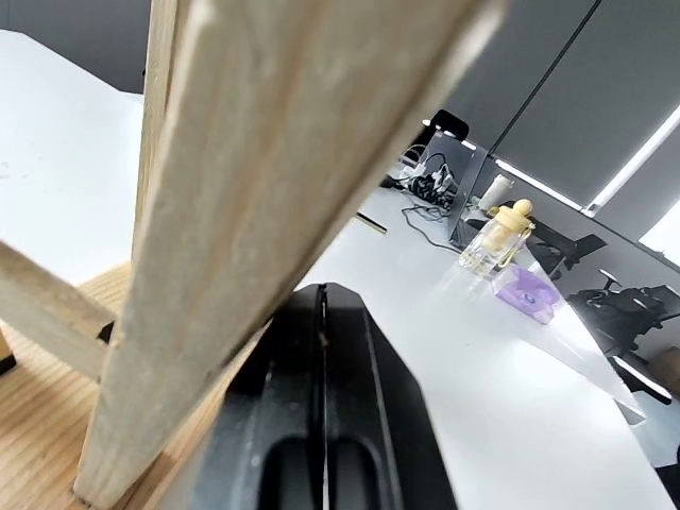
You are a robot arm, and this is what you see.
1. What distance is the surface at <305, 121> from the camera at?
The camera is 4 cm from the surface at <305, 121>.
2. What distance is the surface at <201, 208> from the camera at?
The camera is 5 cm from the surface at <201, 208>.
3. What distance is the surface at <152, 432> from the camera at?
The camera is 9 cm from the surface at <152, 432>.
